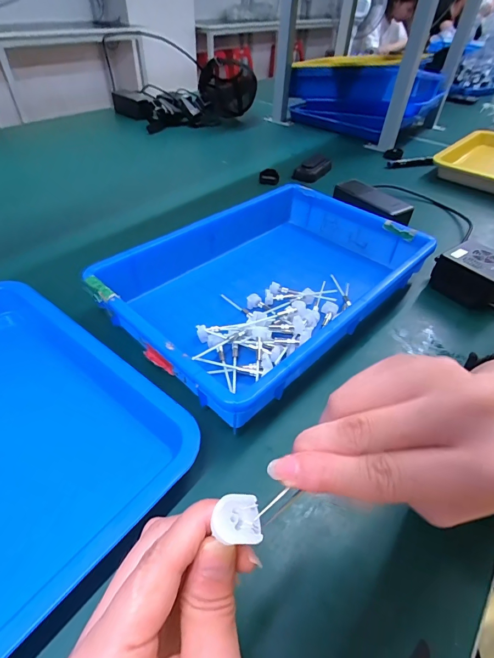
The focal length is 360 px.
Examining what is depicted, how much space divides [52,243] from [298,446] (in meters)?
0.496

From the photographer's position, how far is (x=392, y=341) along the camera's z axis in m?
0.407

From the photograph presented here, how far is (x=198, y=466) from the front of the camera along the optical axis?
0.292 m

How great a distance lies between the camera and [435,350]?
1.335ft

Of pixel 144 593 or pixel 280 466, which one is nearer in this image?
pixel 144 593

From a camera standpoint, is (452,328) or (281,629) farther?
(452,328)

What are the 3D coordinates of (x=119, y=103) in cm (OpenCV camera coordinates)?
(-34.9, -62.0, 98.0)

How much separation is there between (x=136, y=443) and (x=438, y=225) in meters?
0.616

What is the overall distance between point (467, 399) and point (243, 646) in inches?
8.02

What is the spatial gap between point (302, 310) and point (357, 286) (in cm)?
12.4

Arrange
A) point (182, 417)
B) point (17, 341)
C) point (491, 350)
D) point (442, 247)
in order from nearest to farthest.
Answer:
point (182, 417) → point (17, 341) → point (491, 350) → point (442, 247)

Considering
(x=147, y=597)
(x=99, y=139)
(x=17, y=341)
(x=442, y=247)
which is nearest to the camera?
(x=147, y=597)

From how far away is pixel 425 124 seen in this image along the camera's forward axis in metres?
1.410

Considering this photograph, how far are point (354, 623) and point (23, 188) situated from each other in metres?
0.726

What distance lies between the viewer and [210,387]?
0.277 metres

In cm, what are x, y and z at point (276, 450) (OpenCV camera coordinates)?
(2.6, 10.4, 30.5)

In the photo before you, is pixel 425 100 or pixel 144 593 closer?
pixel 144 593

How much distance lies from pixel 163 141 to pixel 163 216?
0.411m

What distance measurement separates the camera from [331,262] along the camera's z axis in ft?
1.683

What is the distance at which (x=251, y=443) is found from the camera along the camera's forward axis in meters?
0.306

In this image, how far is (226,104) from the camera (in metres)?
0.962

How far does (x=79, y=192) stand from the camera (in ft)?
2.030

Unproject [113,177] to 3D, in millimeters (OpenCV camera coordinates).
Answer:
(-257, -292, 689)
